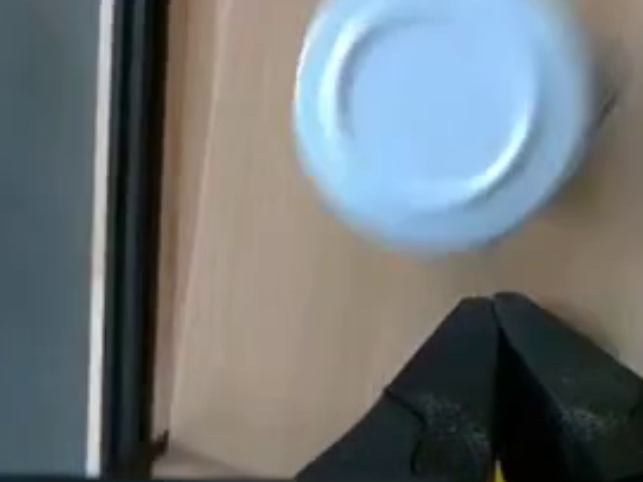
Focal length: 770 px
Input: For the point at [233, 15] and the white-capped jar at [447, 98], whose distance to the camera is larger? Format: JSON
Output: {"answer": "point at [233, 15]"}
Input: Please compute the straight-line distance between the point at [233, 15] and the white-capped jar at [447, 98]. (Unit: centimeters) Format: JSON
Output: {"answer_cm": 14.3}
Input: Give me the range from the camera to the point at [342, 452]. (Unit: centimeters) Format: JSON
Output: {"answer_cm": 6.5}
